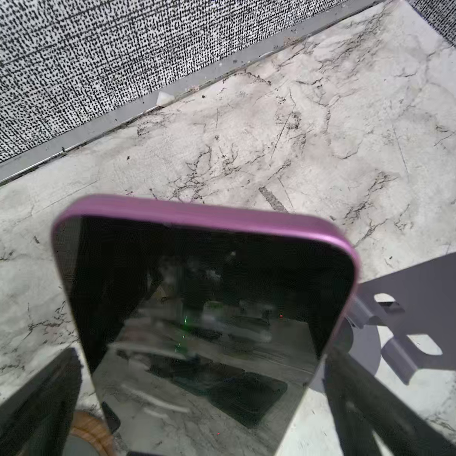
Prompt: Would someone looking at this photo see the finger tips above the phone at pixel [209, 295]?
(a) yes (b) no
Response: (b) no

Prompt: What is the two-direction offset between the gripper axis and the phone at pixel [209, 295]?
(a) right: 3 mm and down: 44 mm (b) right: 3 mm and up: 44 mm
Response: (b) right: 3 mm and up: 44 mm

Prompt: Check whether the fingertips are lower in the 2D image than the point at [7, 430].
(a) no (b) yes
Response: (a) no

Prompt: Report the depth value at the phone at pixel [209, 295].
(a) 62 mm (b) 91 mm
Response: (a) 62 mm

